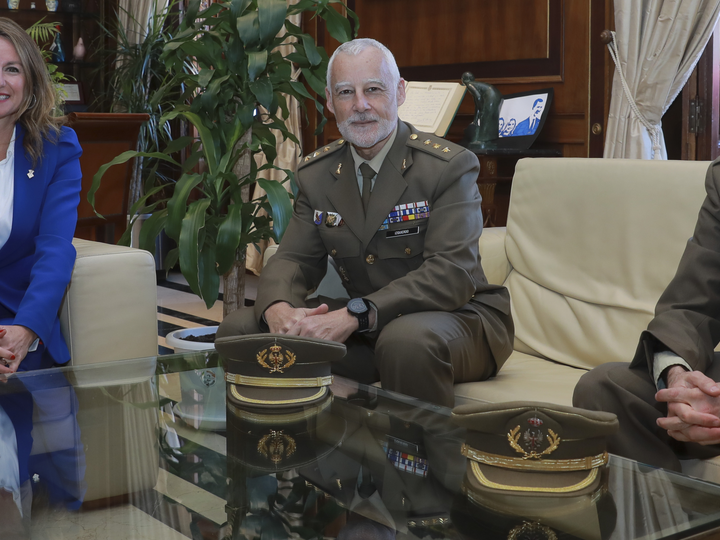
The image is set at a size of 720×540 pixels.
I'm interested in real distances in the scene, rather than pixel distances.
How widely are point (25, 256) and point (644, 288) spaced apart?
1408 mm

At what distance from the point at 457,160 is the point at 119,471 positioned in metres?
1.23

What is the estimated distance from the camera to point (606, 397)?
6.05 feet

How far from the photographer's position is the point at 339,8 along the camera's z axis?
4.86 m

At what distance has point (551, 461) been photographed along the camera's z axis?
1309mm

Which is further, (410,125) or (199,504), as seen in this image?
(410,125)

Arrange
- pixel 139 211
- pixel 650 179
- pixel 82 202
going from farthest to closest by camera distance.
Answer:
pixel 82 202 → pixel 139 211 → pixel 650 179

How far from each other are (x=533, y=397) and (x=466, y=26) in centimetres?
266

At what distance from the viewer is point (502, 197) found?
4.08 metres

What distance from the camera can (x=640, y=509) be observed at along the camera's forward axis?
4.07 ft

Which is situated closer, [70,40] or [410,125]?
[410,125]

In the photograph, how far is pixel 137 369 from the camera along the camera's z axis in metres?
2.14

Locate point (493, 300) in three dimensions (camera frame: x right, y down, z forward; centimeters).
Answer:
(31, 7, 248)

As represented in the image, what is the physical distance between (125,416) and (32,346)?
2.23 feet

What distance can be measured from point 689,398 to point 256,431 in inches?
26.3

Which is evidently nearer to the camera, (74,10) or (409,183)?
(409,183)

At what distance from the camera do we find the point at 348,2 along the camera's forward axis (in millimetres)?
5166

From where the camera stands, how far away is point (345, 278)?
2.60 m

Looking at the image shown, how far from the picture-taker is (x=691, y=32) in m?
3.52

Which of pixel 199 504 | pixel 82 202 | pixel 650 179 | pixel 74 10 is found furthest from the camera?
pixel 74 10

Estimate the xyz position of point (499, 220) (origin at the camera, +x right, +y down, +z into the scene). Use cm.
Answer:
(53, -19, 409)

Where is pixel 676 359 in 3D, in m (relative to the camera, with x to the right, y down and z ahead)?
(0.53, 0.15, 1.82)

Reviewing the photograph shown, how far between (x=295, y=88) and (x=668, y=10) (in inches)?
51.3
